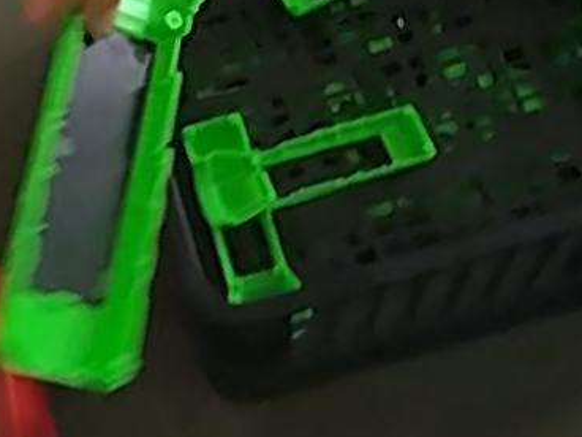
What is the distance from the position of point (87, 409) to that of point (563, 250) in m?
0.387

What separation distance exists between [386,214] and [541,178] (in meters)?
0.120

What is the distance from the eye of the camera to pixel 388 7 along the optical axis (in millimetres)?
824

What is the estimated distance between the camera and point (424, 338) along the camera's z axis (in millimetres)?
750

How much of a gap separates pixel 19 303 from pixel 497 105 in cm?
53.7

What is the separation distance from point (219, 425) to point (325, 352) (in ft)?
0.588

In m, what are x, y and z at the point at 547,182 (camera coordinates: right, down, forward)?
(0.182, -0.026, 0.769)

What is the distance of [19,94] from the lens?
94.6 cm

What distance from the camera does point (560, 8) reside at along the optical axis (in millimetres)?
802

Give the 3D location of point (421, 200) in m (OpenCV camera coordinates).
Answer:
(0.091, -0.013, 0.753)

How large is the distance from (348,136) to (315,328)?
144mm

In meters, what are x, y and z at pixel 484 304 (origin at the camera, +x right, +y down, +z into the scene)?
(0.126, 0.056, 0.706)

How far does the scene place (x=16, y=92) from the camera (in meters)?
0.946

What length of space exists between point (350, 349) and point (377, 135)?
5.96 inches

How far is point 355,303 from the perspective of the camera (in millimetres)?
670

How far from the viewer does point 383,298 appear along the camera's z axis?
0.677 m

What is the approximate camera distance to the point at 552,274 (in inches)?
27.61

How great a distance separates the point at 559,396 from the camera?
0.862 metres
